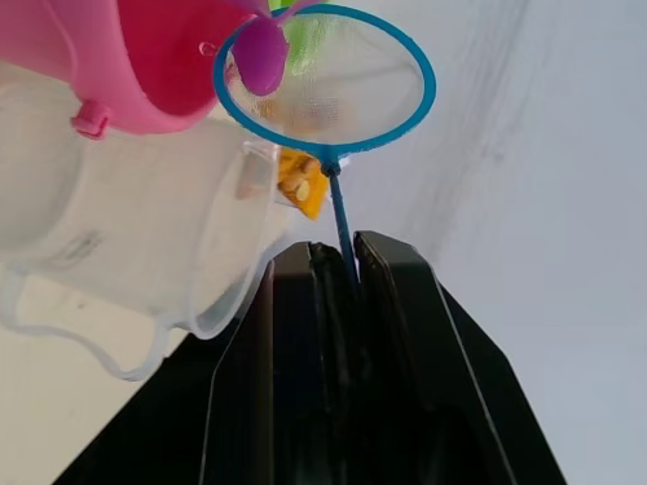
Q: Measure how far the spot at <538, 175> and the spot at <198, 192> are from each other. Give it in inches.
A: ~24.6 inches.
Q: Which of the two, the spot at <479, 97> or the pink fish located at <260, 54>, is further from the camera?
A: The spot at <479, 97>.
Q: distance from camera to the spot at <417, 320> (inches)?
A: ~2.6 inches.
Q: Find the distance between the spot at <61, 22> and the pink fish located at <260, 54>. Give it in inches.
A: ~2.5 inches.
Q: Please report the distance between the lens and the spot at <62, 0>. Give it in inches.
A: ~4.7 inches.
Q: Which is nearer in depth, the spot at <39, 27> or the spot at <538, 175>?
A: The spot at <39, 27>.
